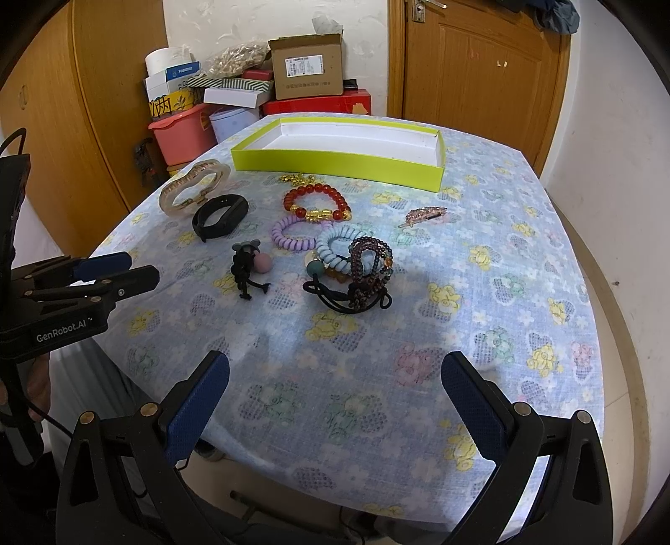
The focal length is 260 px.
| depth gap the pink clip at (423,217) vs the cloth at (356,336) (centimetres) | 7 |
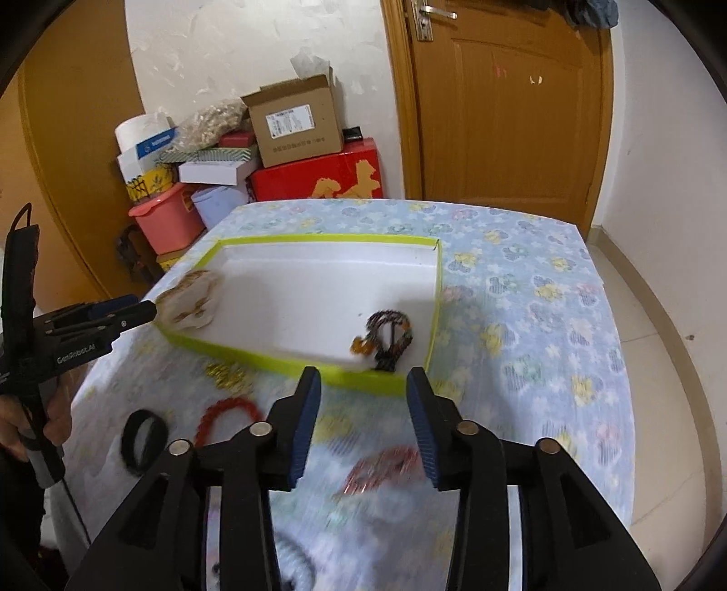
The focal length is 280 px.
| depth gap pixel (180,105) vs pixel (544,312) (centimetres) | 45 |
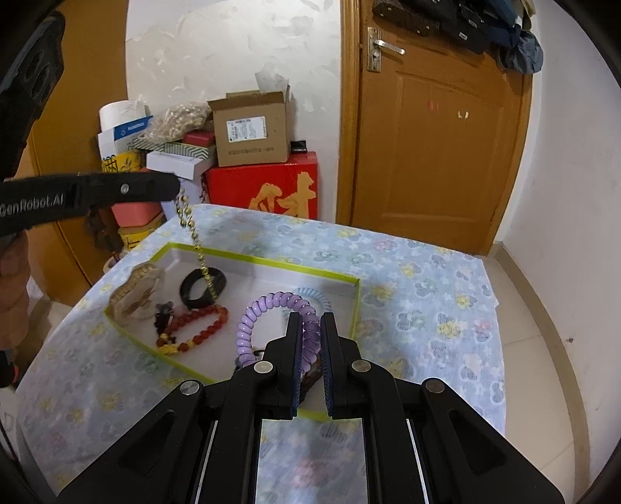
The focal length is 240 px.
| depth gap pixel (334,193) vs the counter at (427,294) (centimetres) | 71 |
